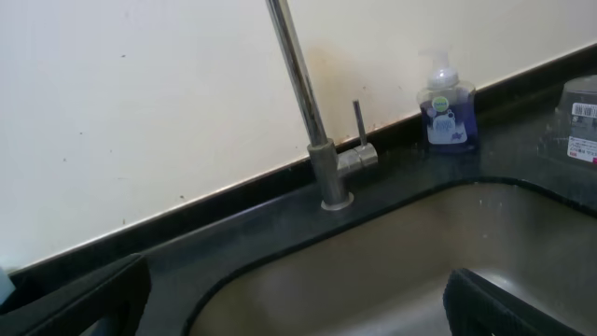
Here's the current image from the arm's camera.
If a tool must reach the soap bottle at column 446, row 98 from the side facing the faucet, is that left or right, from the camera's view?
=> left
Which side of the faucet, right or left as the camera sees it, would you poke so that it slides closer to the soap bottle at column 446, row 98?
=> left
